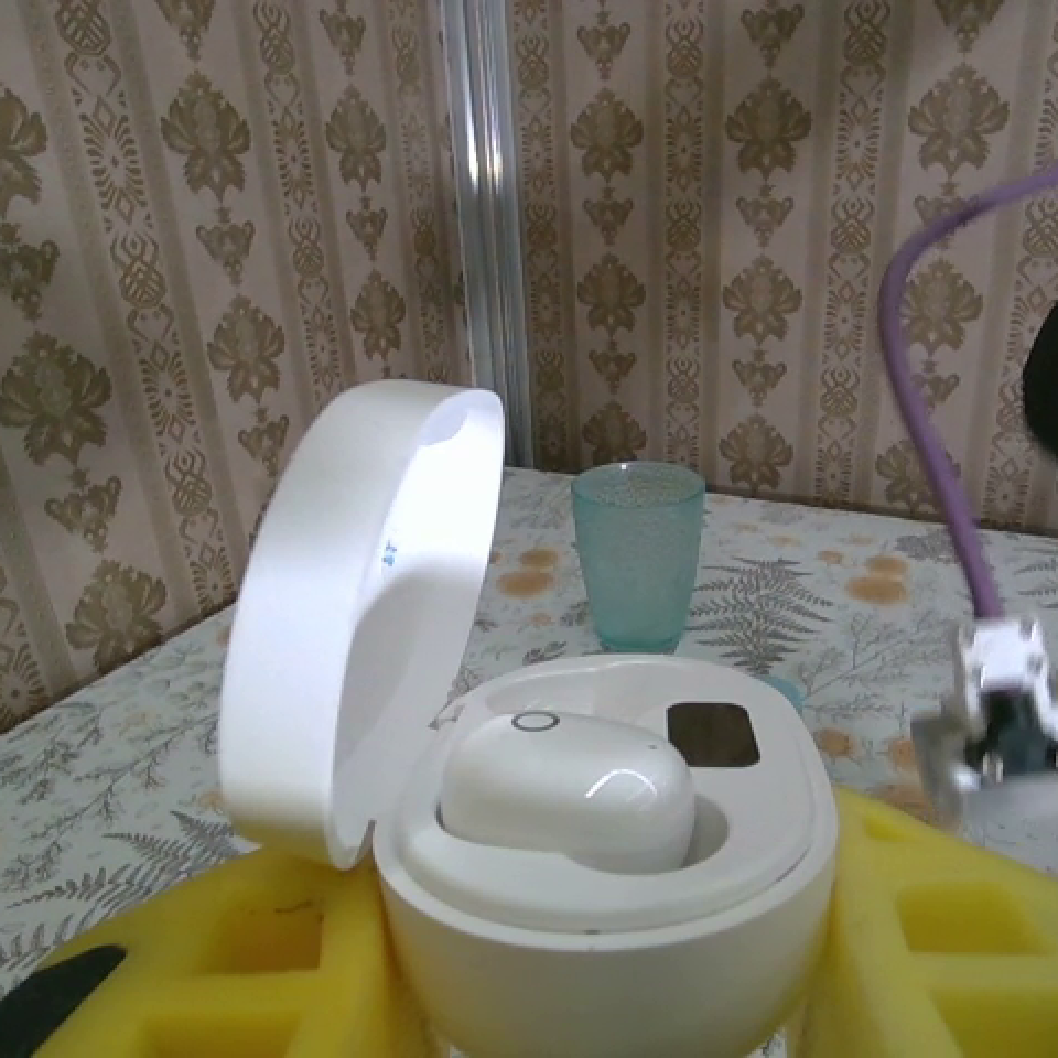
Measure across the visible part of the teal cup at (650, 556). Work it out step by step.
Real span ~ 6.7 cm
Endpoints: (580, 556), (697, 556)
Span in pixels = 697 - 580 = 117 px
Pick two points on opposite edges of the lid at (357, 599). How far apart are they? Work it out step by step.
Real span ~ 3.8 cm
Endpoints: (286, 850), (420, 381)
Span in pixels = sqrt((420 - 286)**2 + (850 - 381)**2) = 488 px
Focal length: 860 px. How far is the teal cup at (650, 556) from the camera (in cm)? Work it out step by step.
Depth = focal length * real span / span in pixels = 860 * 6.7 / 117 = 49.2 cm
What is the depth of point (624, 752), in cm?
6.9
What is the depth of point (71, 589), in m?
0.497
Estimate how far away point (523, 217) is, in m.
0.795
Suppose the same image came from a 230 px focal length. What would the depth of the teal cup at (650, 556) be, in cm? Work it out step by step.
Depth = focal length * real span / span in pixels = 230 * 6.7 / 117 = 13.2 cm
